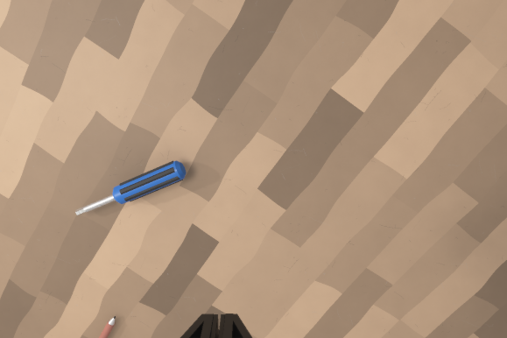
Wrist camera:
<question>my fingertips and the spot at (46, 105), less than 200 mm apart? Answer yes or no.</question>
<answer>no</answer>
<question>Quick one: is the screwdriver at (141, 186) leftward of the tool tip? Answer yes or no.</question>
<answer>yes</answer>
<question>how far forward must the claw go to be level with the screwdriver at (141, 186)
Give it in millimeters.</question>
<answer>I'd say 217 mm.</answer>
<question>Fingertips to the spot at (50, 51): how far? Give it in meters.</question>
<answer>The spot at (50, 51) is 0.306 m away.</answer>
